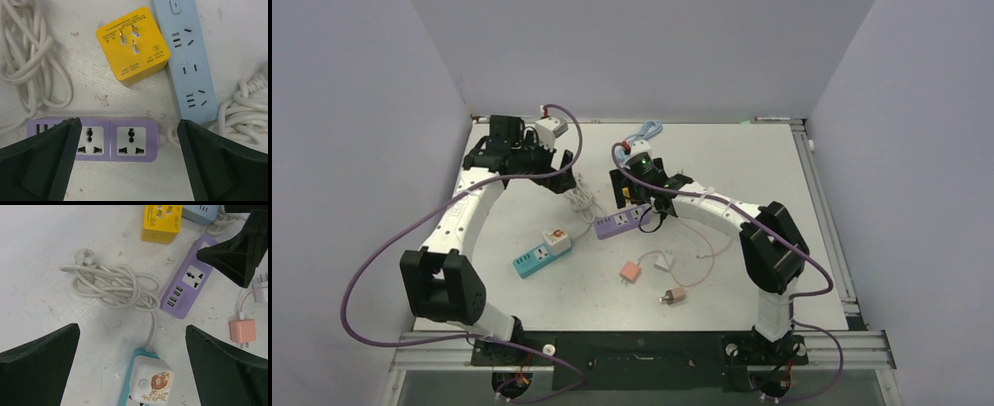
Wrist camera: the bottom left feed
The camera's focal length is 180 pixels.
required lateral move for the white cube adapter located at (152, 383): right
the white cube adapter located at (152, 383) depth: 10.2 in
